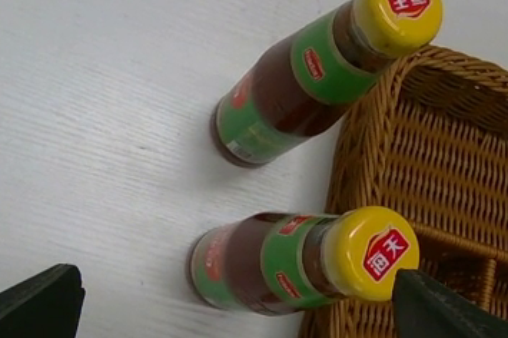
The side-to-side move that centers the gripper on the yellow-capped sauce bottle at (319, 69) is 3.3 cm to the right.
The camera is separated from the wicker tray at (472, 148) by 43.7 cm.
Along where the gripper points, the separation between its tips and the yellow-capped sauce bottle at (319, 69) is 12.5 cm.
The left/right displacement of the wicker tray relative to the tool tip is 17.4 cm to the right.
